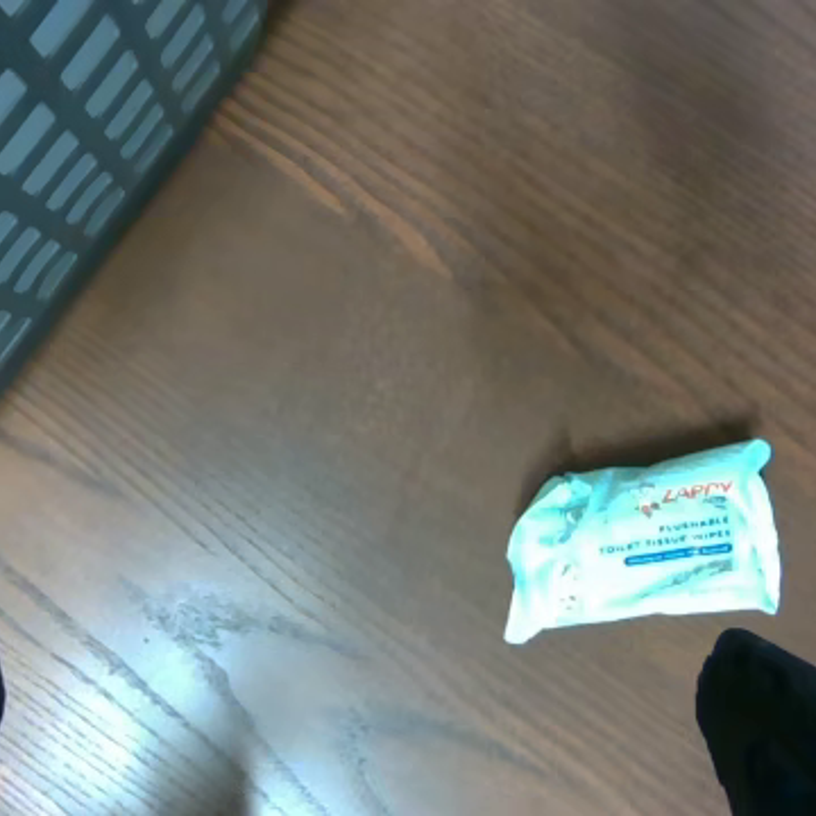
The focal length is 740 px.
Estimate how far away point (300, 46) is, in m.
0.382
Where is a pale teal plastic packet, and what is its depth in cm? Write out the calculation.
Location: (640, 540)
Edges: (508, 556), (773, 525)
Span in the image = sqrt((773 - 508)**2 + (556 - 525)**2) = 267 px
Physical span ~ 12.0 cm
Distance from the camera = focal length * physical span / span in the image = 740 * 12.0 / 267 = 33.3 cm
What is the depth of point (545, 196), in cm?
37.2
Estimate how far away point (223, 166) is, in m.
0.380
